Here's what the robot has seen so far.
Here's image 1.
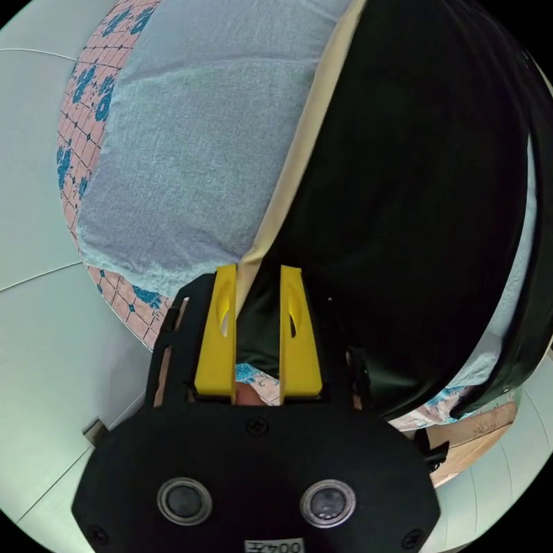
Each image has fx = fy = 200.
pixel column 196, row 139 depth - 5.3 inches
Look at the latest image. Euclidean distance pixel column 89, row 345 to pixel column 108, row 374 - 7.8 inches
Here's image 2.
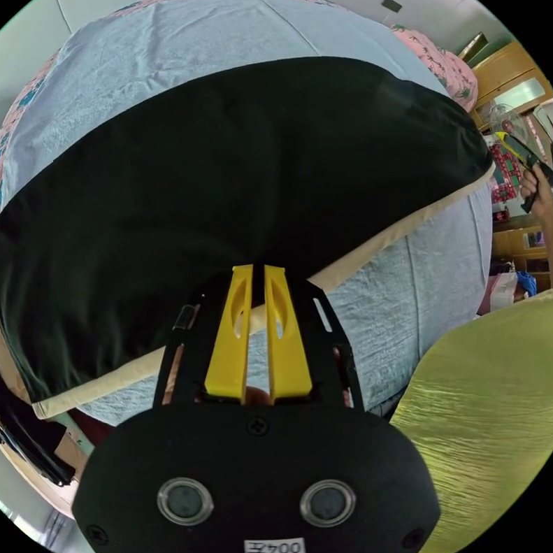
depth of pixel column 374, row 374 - 10.5 inches
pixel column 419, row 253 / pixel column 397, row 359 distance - 7.1 inches
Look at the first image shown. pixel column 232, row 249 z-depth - 6.2 inches
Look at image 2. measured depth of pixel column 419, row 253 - 11.3 inches
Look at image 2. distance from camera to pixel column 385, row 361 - 10.7 inches
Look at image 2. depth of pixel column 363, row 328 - 10.3 inches
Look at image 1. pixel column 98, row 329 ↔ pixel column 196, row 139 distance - 32.1 inches
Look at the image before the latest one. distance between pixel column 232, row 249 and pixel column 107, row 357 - 35.1 inches
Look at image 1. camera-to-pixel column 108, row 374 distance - 23.6 inches
